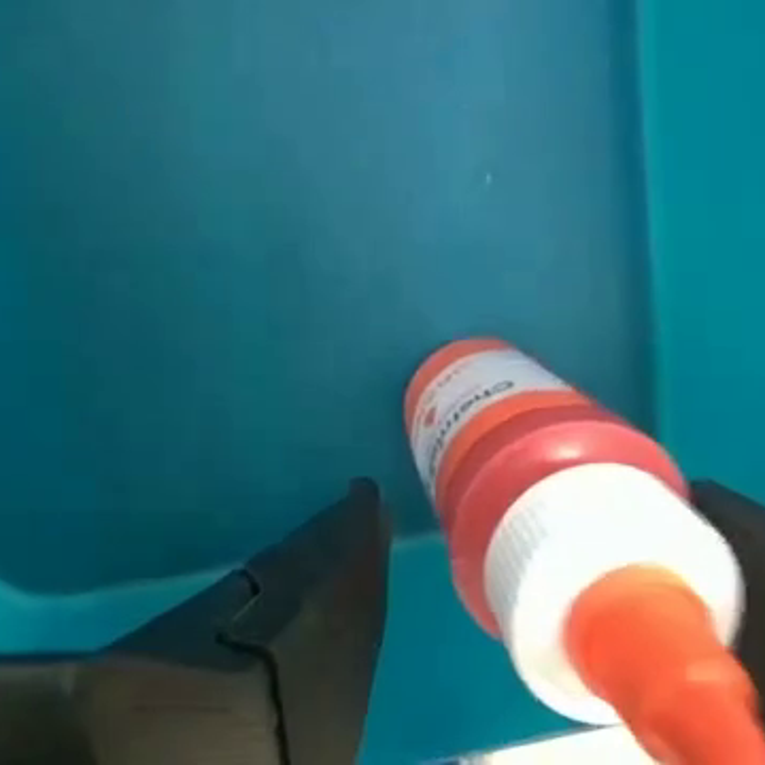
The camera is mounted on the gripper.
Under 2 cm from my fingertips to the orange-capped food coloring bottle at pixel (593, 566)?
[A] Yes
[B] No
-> B
